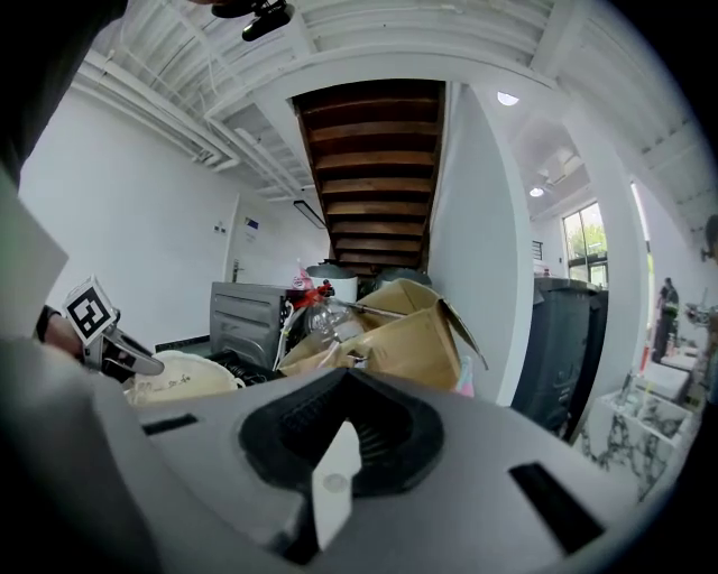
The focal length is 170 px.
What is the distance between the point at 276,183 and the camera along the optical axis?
217.4 cm

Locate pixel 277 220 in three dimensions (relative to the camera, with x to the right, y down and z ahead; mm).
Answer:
(-1363, -1245, 2917)

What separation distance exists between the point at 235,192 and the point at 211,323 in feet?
6.89

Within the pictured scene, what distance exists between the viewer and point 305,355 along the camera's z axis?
0.74 meters

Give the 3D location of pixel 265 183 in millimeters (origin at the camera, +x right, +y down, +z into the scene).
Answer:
(-1381, -1682, 2334)

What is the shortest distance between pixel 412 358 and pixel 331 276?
3.602 feet

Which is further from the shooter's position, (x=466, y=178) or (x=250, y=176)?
(x=250, y=176)

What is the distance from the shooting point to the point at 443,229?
5.438 ft

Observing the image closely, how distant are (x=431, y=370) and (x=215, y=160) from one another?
8.603 ft

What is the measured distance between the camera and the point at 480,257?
2.845 ft

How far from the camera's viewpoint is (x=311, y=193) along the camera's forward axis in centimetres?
275.7

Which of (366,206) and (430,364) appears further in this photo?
(366,206)

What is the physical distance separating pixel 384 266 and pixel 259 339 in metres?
2.03

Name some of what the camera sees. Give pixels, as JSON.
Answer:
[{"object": "bag", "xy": [181, 381]}]

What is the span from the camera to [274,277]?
3.01 metres

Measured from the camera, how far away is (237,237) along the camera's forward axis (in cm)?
213.2

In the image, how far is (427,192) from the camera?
1501 mm

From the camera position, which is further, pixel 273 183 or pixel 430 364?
pixel 273 183
